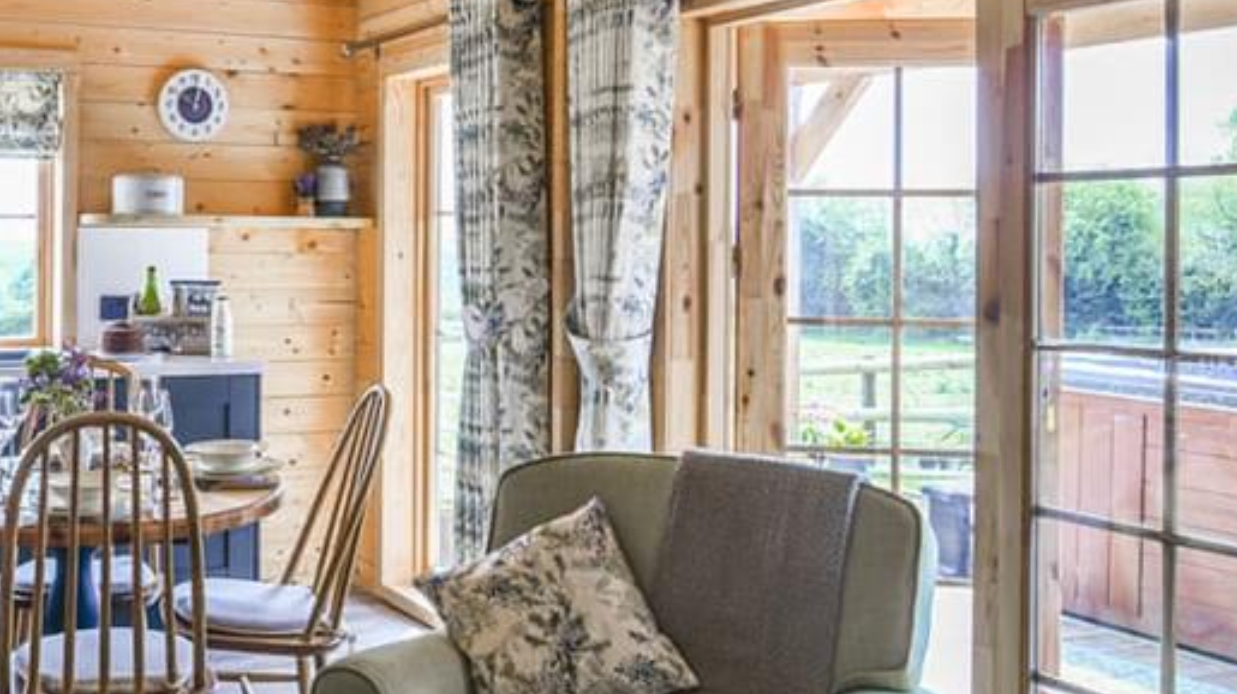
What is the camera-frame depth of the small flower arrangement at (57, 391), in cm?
363.5
